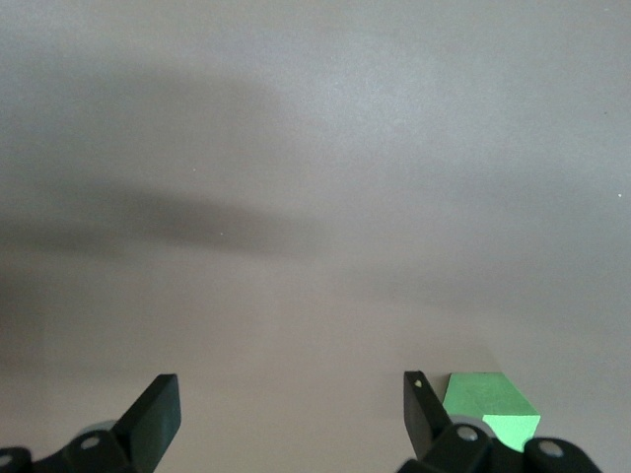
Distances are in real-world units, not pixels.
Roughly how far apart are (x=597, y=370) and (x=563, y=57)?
334 mm

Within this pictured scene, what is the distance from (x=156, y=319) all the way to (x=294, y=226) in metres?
0.144

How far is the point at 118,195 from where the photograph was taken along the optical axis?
28.8 centimetres

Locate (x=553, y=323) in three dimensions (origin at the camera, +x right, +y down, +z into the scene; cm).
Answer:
(24.1, 8.8, 38.7)

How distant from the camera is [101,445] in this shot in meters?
0.101

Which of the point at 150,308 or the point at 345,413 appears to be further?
the point at 345,413

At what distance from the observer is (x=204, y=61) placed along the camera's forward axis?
26.5 cm

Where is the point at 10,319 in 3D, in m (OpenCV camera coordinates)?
(-0.251, 0.067, 0.309)

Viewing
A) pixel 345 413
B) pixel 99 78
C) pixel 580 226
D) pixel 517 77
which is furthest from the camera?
pixel 345 413

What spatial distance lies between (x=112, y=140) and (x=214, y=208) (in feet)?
0.283

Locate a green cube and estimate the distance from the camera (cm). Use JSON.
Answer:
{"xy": [490, 402], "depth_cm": 36.0}

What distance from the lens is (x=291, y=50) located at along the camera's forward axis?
0.884 ft

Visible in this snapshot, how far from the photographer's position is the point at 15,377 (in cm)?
32.7

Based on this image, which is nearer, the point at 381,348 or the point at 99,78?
the point at 99,78

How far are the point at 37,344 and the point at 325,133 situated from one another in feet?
0.977

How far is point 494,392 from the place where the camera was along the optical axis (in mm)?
373

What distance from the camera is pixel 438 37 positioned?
279 mm

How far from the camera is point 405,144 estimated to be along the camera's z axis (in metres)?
0.304
